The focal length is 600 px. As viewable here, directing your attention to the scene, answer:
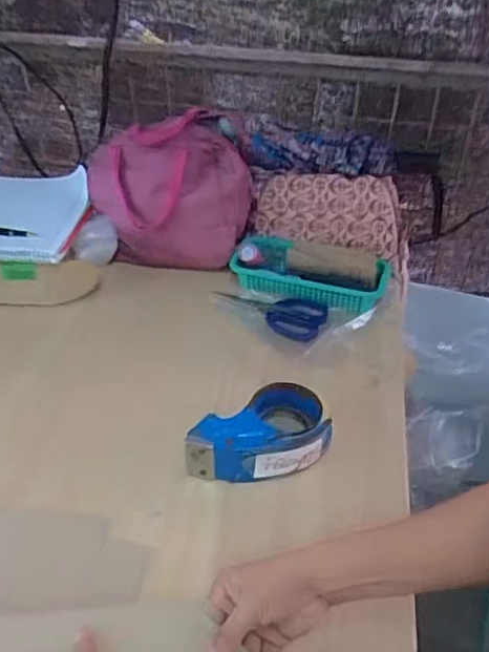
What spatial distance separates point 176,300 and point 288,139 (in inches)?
11.72

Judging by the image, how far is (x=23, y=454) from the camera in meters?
0.731

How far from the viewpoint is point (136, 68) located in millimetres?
967

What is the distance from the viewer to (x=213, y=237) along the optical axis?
96.4cm

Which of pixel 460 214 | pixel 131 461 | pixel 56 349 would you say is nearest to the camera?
pixel 131 461

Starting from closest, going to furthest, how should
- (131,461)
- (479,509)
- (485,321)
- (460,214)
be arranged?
(479,509), (131,461), (485,321), (460,214)

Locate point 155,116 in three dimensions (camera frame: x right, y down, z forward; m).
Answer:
(-0.157, -0.373, 1.091)

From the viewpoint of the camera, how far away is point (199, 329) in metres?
0.899

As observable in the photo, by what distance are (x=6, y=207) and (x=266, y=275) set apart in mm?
484

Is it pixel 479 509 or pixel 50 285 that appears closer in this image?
pixel 479 509

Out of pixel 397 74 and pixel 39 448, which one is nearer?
pixel 39 448

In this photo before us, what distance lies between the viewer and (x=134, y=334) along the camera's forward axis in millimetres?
894

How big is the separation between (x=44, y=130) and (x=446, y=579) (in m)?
1.040

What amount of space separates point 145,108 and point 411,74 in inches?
17.95

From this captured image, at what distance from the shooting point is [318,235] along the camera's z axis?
98.2cm

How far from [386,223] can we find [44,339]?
553 mm

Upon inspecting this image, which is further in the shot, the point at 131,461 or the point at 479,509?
the point at 131,461

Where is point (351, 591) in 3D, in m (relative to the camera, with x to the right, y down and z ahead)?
(0.086, 0.215, 0.478)

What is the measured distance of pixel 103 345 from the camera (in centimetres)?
87.7

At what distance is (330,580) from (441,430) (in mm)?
735

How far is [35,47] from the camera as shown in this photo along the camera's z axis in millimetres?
942

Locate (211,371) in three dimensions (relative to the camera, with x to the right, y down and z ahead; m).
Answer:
(-0.046, 0.063, 0.837)

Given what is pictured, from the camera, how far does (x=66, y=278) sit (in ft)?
3.144
